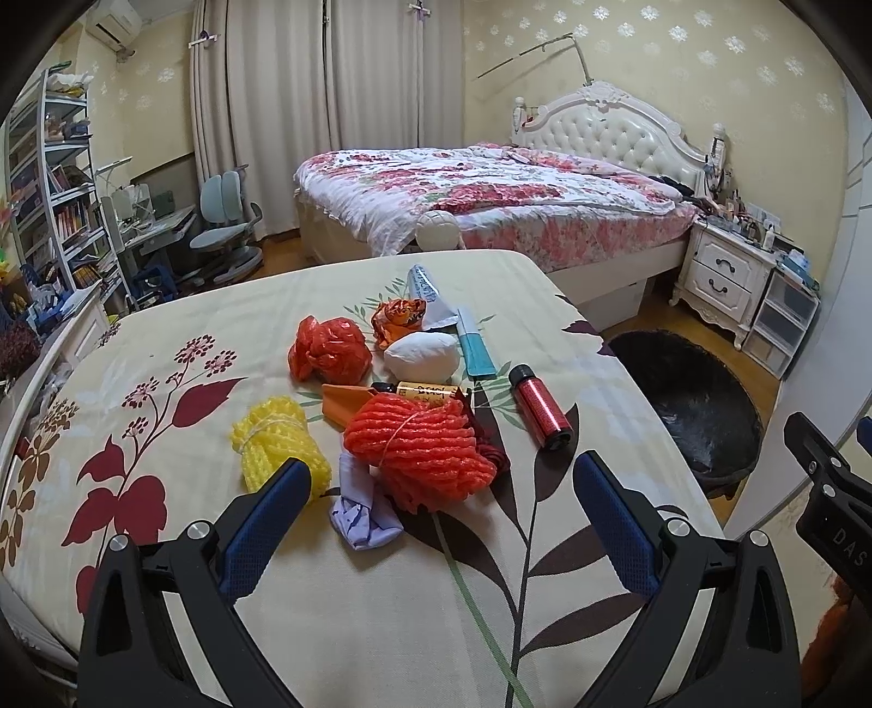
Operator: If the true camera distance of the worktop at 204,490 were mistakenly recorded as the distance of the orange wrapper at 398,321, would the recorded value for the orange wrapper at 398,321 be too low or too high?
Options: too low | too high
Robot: too low
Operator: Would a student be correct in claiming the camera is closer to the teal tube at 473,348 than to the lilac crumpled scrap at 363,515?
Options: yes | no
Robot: no
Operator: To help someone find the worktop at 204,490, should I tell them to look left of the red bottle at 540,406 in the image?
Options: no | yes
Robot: yes
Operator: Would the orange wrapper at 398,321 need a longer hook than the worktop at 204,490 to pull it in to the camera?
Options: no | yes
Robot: yes
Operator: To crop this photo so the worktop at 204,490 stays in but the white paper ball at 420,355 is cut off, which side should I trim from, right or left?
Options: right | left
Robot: right
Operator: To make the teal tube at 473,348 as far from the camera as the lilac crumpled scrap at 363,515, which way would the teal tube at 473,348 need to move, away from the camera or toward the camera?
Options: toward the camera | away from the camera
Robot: toward the camera
